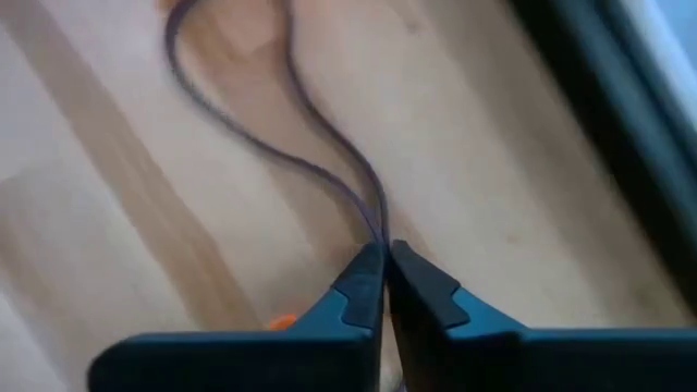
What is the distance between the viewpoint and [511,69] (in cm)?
12.0

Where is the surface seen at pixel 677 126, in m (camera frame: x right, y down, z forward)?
(0.098, -0.021, 0.107)

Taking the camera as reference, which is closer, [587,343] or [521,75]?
[587,343]

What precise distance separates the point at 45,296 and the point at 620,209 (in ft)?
0.635

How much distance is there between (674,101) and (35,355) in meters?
0.213

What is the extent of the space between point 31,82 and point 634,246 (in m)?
0.208

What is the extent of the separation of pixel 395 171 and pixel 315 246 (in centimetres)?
3.6

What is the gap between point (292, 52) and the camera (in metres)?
0.115

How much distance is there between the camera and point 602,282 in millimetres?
122

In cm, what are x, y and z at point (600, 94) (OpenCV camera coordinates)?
(7.7, -3.2, 11.0)

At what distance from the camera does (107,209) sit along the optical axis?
0.111 metres

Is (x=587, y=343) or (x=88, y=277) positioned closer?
(x=587, y=343)

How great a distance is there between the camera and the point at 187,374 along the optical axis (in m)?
0.034

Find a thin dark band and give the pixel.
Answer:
(285,129)

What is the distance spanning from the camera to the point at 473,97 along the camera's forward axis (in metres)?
0.119

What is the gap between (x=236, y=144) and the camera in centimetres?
11.4

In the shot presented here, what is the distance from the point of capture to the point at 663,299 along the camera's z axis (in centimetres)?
12.4
